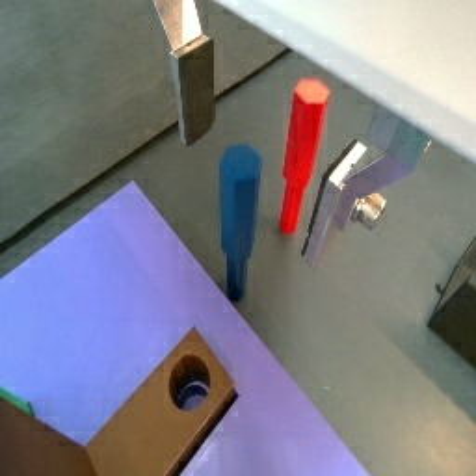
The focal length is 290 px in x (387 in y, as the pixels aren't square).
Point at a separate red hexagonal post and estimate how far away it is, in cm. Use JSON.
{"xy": [311, 95], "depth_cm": 18.1}
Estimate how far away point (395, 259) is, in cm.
24.7
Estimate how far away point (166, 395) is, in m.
0.132
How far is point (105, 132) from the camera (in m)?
0.280
